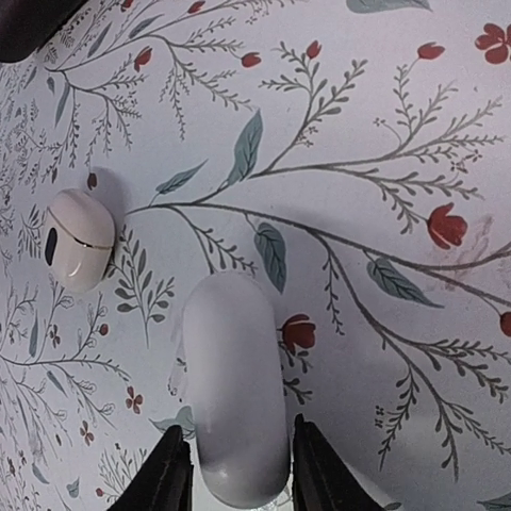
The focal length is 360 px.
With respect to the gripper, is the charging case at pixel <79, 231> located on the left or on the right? Left
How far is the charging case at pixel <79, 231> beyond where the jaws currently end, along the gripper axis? 79 mm
